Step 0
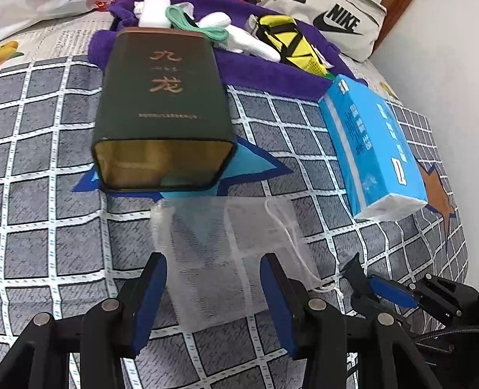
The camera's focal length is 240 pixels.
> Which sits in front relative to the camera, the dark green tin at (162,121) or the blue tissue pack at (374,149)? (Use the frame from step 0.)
dark green tin
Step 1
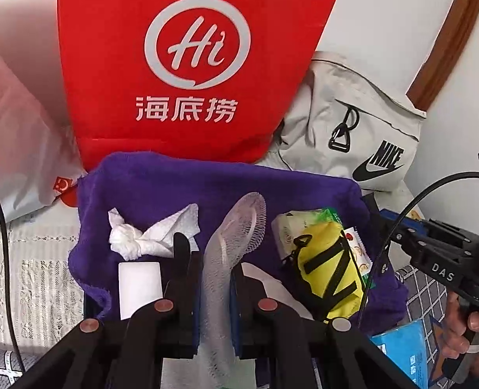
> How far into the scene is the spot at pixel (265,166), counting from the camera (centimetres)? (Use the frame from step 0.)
20.3
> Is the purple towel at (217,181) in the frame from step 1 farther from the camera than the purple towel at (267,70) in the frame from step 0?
yes
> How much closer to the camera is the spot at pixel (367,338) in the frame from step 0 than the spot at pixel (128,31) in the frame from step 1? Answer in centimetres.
6.8
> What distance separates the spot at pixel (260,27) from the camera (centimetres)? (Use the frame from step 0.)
25.8
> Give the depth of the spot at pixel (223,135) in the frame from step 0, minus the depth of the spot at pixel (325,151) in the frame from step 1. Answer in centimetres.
-17.7
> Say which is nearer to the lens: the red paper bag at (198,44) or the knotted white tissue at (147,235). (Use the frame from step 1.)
red paper bag
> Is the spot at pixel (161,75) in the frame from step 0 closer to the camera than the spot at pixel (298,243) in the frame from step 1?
yes
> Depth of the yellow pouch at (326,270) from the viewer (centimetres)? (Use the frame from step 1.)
21.7
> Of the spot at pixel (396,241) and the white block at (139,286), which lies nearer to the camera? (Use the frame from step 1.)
white block at (139,286)
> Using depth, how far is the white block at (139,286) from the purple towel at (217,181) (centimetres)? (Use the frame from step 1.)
14.9
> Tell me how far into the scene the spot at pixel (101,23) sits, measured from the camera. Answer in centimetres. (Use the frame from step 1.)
11.9
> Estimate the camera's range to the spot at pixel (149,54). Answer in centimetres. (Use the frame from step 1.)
15.5
